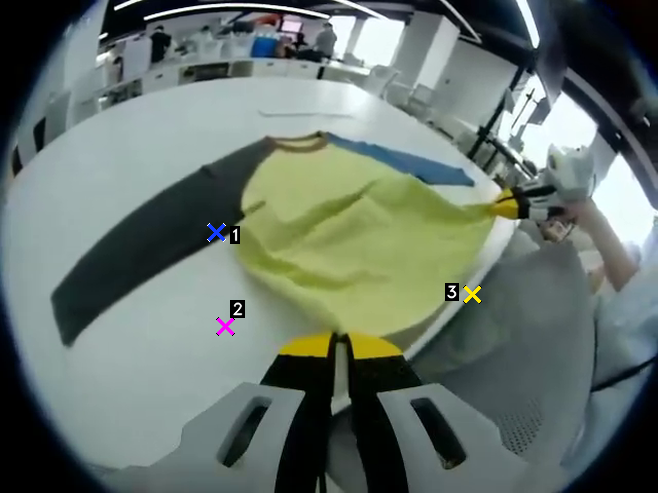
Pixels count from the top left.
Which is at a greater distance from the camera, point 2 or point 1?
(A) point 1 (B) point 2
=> A
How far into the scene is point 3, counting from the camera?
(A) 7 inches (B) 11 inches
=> B
